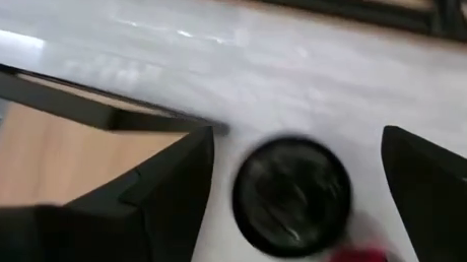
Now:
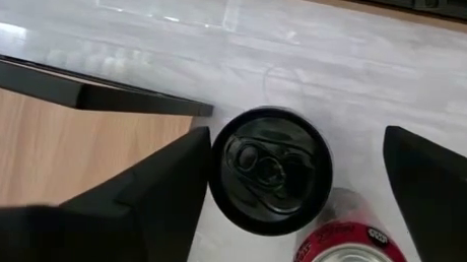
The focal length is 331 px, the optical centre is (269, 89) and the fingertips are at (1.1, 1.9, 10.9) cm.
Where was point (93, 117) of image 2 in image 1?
[111, 133]
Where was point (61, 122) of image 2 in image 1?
[80, 138]
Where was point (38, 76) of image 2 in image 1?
[67, 98]
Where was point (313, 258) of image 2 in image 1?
out of view
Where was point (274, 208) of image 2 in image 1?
[294, 233]
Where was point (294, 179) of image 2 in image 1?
[313, 204]
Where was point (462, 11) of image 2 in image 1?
out of view
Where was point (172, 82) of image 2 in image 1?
[185, 98]
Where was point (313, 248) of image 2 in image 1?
out of view
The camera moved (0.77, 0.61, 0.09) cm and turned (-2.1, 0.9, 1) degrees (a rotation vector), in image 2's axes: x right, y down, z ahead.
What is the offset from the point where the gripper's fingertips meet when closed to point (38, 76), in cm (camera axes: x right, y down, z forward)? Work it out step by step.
Match in image 1: (67, 98)
Lens distortion: small, but the point shifts too little to triangulate reliably
Depth ≈ 13.8 cm
Right of the camera ≈ -9.8 cm
Down from the camera ≈ -0.6 cm
Offset = (right, down, depth) − fingertips = (-9.8, -0.6, 13.8) − (1.1, 1.9, 10.9) = (-10.9, -2.5, 2.9) cm
Is that point where the fingertips would close? no
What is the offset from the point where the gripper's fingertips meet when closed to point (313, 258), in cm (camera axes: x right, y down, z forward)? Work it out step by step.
Match in image 1: out of view, so can't triangulate
Depth ≈ 17.2 cm
Right of the camera = (x − centre x) × depth / focal length = (313 − 269) × 17.2 / 331 = 2.3 cm
Down from the camera = (y − centre y) × depth / focal length = (258 − 89) × 17.2 / 331 = 8.8 cm
Offset = (right, down, depth) − fingertips = (2.3, 8.8, 17.2) − (1.1, 1.9, 10.9) = (1.2, 6.9, 6.3) cm
Is that point where the fingertips would close? no
